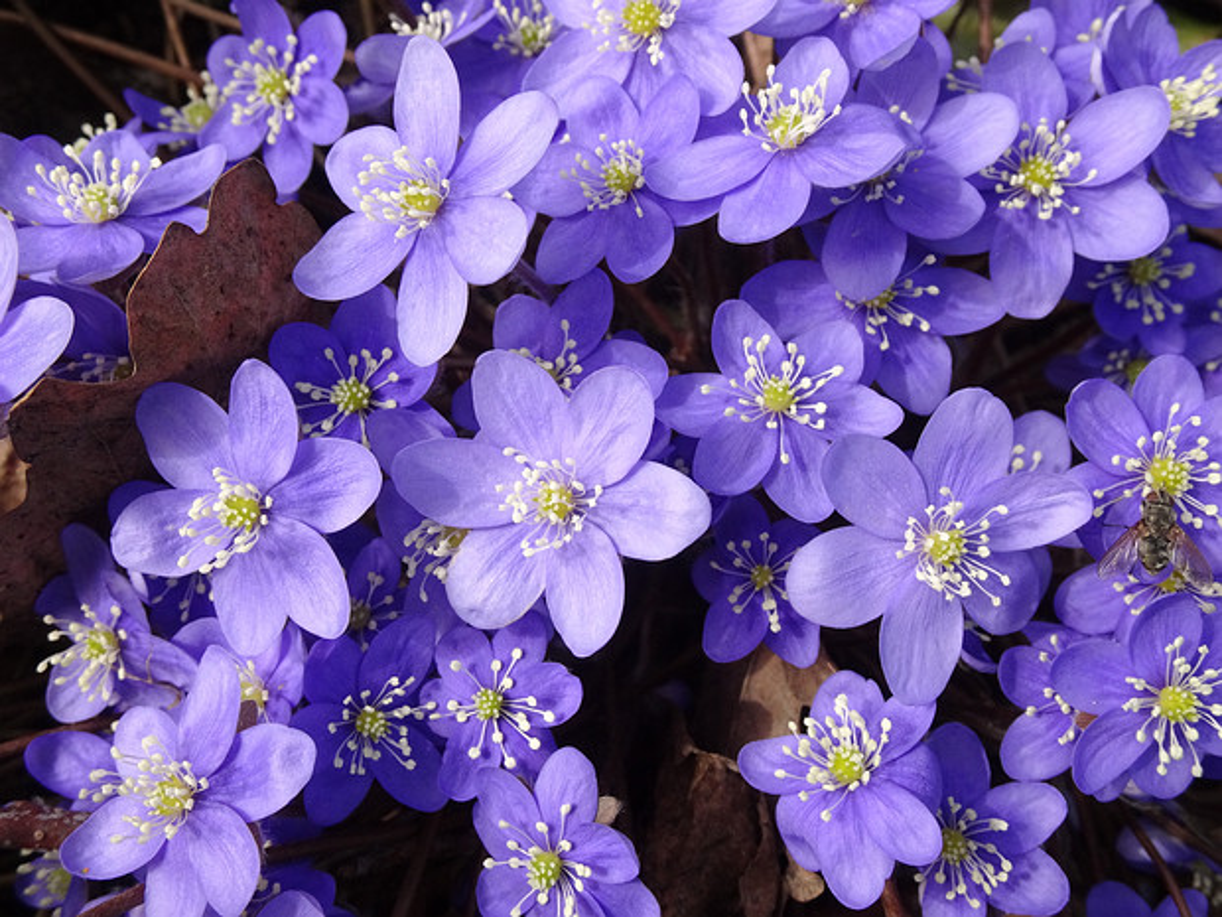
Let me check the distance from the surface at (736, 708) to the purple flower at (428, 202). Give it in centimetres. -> Straight line: 5.5 cm.
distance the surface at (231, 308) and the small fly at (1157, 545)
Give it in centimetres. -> Somewhere around 8.2 cm.
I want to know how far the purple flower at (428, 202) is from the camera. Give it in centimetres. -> Depth: 13.4 cm.
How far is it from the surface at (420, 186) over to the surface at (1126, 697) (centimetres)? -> Roughly 7.4 cm in a straight line.
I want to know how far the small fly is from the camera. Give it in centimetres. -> Close to 12.6 cm.
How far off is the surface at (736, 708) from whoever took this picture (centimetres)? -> Looks like 14.5 cm.
